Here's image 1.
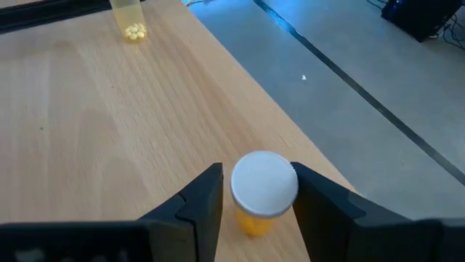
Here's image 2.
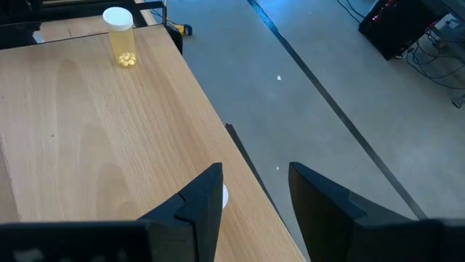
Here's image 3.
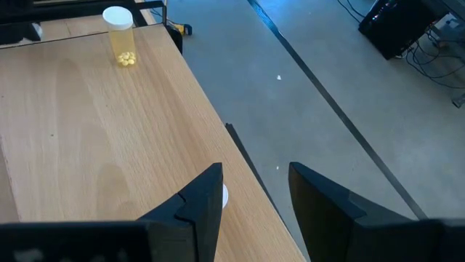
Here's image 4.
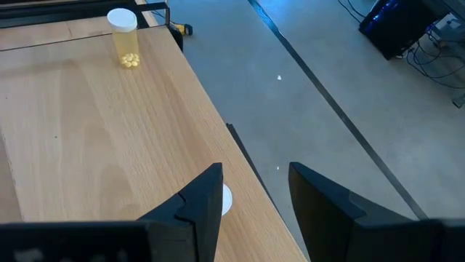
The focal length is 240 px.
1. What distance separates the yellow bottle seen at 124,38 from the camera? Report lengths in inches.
9.5 in.
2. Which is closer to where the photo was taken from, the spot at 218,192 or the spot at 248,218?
The spot at 218,192.
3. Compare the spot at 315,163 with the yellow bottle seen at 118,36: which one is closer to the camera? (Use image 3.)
The yellow bottle seen at 118,36.
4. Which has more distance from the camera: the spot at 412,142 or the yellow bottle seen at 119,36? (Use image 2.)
The spot at 412,142.
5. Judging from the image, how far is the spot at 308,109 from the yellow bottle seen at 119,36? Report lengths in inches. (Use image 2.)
61.7 in.
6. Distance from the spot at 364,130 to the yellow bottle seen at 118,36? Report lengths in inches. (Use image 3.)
71.5 in.
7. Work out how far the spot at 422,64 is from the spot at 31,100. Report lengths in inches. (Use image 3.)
119.2 in.
